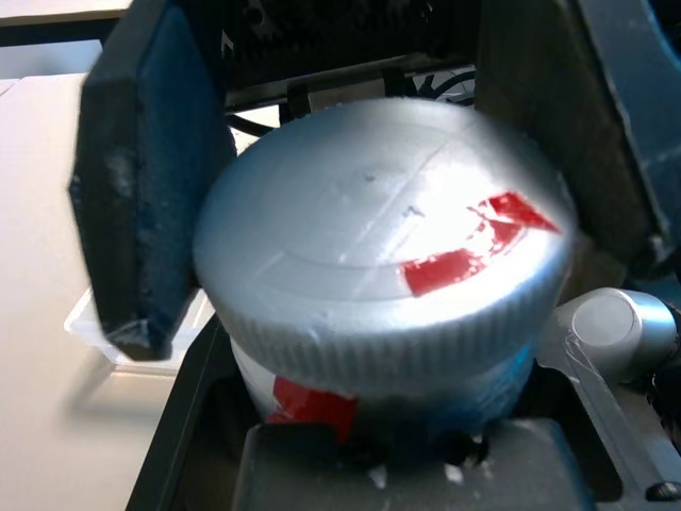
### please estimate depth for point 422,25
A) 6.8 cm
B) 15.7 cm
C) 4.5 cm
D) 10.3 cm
D)

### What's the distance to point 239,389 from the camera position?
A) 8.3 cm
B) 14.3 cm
A)

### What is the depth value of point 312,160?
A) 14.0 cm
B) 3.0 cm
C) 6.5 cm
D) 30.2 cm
C)

